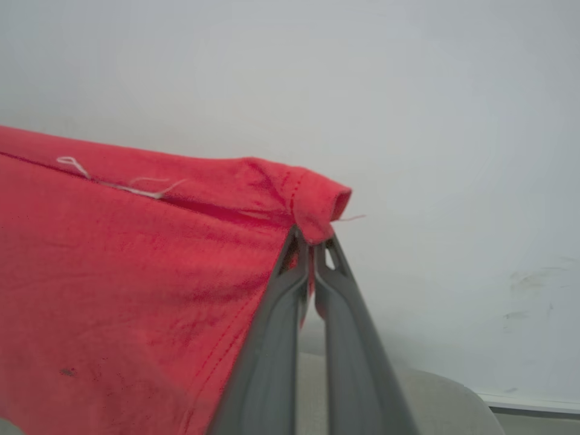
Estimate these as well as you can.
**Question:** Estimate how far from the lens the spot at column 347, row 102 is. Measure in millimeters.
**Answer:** I'd estimate 347 millimeters.

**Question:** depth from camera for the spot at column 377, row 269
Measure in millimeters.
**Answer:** The camera is 474 millimeters from the spot at column 377, row 269.

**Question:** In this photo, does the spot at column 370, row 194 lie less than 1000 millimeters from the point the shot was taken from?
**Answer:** yes

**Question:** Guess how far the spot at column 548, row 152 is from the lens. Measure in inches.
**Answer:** The spot at column 548, row 152 sits about 13.7 inches away.

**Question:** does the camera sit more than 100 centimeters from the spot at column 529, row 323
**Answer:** no

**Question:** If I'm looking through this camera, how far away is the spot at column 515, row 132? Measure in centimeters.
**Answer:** Around 34.2 centimeters.

